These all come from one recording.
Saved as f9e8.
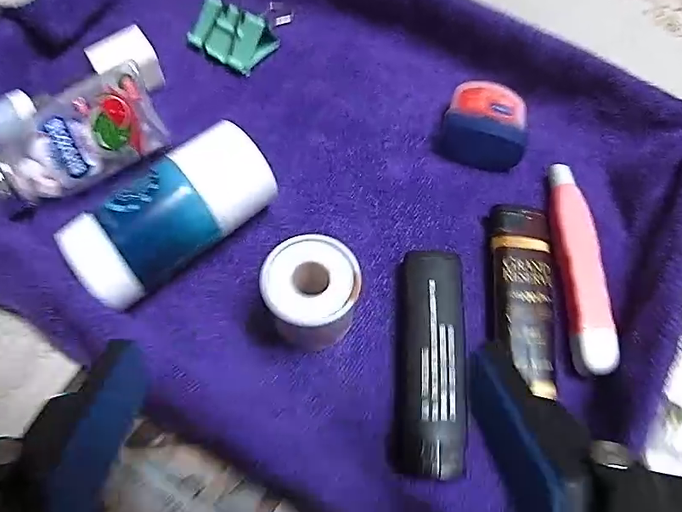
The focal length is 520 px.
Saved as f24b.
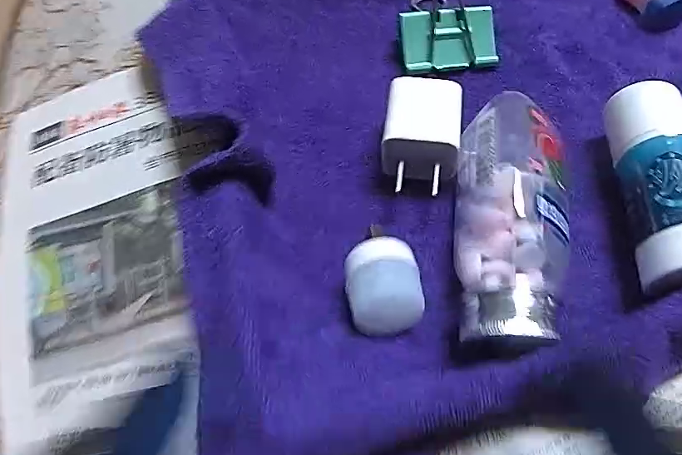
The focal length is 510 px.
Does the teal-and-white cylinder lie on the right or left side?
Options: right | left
right
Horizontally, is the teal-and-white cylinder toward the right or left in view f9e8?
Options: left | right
left
